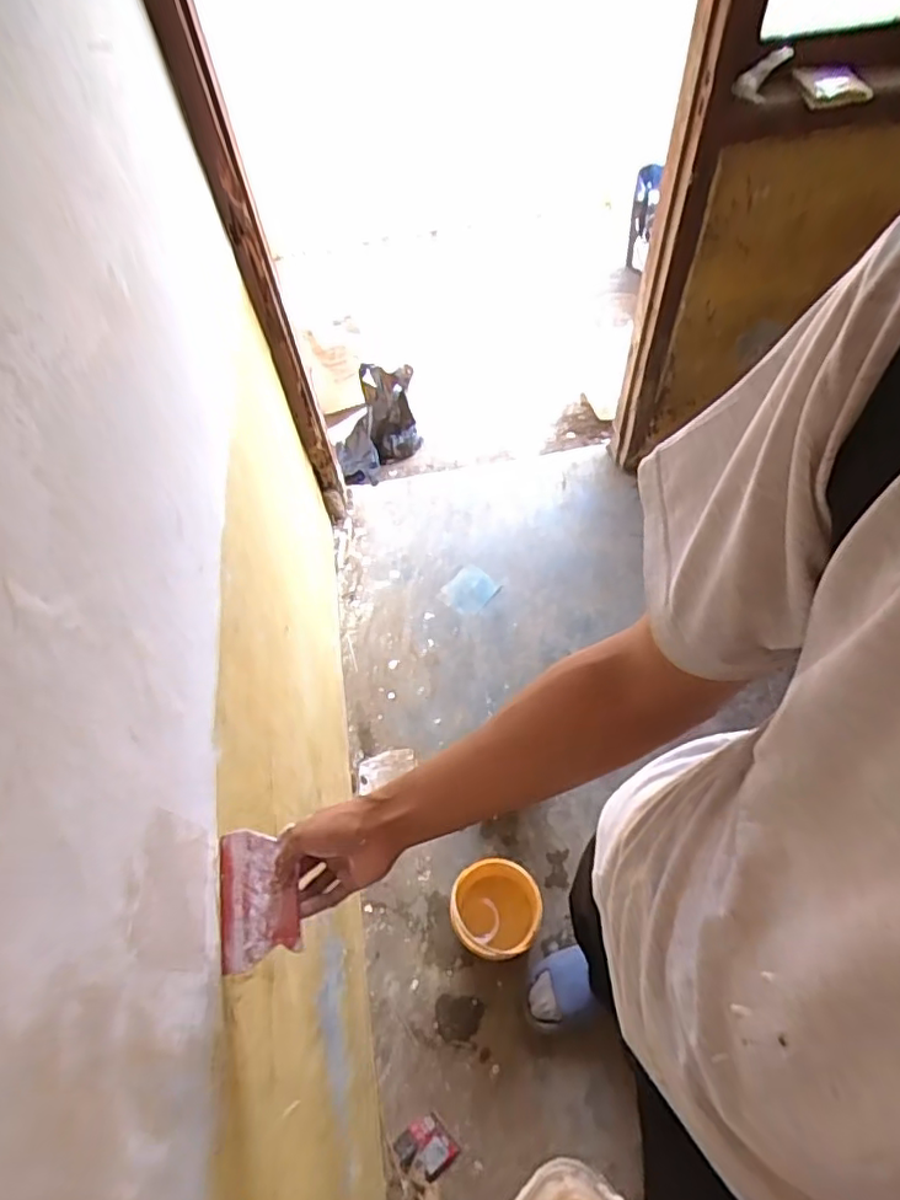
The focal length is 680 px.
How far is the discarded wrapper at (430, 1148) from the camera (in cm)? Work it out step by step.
Endpoints: (401, 1170), (445, 1128)
True span ≈ 10.6 cm
Apparent span = √((445 − 401)² + (1170 − 1128)²) = 61 px
Distance = focal length × true span ÷ apparent span = 680 × 10.6 ÷ 61 = 118.2 cm
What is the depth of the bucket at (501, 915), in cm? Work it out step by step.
Endpoints: (495, 857), (495, 961)
True span ≈ 19.5 cm
Apparent span = 961 − 857 = 104 px
Distance = focal length × true span ÷ apparent span = 680 × 19.5 ÷ 104 = 127.5 cm
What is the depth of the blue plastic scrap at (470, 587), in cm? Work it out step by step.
Endpoints: (483, 570), (447, 607)
True span ≈ 13.1 cm
Apparent span = √((483 − 447)² + (607 − 570)²) = 52 px
Distance = focal length × true span ÷ apparent span = 680 × 13.1 ÷ 52 = 171.3 cm
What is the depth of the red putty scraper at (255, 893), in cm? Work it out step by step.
Endpoints: (242, 829), (246, 973)
True span ≈ 13.1 cm
Apparent span = √((246 − 242)² + (973 − 829)²) = 144 px
Distance = focal length × true span ÷ apparent span = 680 × 13.1 ÷ 144 = 61.9 cm
